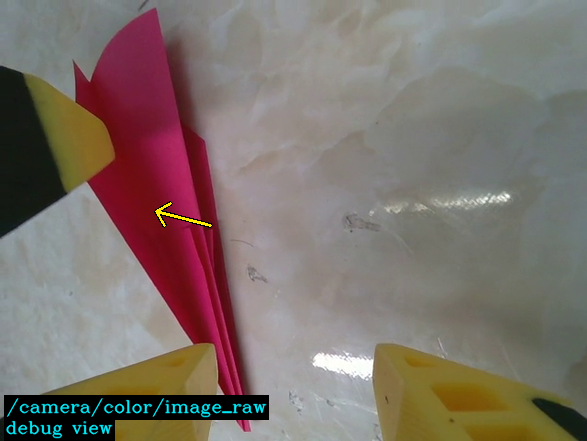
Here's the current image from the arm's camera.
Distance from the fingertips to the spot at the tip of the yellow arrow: 11.0 centimetres.
